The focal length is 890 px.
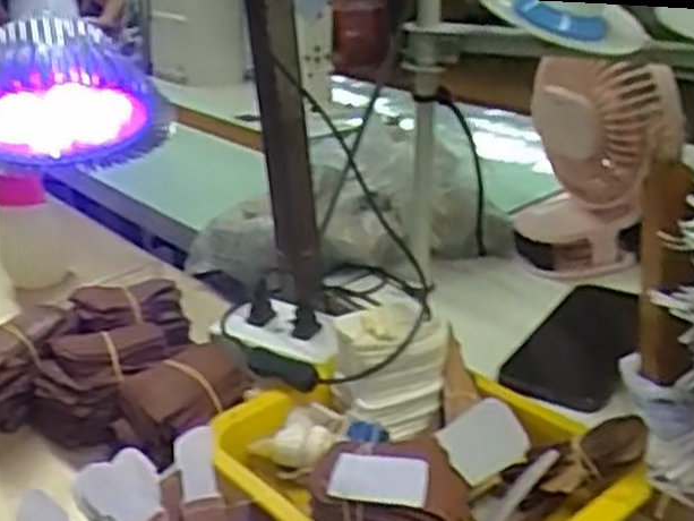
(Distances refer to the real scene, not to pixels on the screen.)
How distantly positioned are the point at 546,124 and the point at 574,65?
88 millimetres

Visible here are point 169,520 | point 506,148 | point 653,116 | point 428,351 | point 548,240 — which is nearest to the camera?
point 169,520

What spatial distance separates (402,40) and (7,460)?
0.46 m

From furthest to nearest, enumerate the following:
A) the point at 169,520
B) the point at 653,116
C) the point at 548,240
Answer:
the point at 548,240
the point at 653,116
the point at 169,520

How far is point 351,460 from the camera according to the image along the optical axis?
52.7 centimetres

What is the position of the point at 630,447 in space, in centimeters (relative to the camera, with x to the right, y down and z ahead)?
(17.0, 11.2, 53.7)

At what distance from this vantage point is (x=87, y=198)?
117.7 cm

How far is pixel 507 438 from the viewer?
0.62 meters

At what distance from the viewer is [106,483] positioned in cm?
54.2

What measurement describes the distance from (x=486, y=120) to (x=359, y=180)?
0.39 meters

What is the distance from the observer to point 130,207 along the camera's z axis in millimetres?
1135

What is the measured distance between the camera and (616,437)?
542mm

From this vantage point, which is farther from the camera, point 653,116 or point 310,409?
point 653,116

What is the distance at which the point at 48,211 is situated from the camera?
1.01 m

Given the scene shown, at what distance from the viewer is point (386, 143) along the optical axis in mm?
812

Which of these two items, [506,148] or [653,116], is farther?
[506,148]

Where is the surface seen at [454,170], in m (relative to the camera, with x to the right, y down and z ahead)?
(0.105, -0.088, 0.873)

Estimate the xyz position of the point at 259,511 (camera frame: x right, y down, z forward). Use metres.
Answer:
(-0.055, 0.158, 0.562)

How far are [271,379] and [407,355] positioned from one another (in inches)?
4.38

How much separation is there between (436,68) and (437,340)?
0.22 m

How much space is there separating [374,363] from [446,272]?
0.22m

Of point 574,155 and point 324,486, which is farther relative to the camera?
point 574,155

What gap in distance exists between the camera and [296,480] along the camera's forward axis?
60.4cm
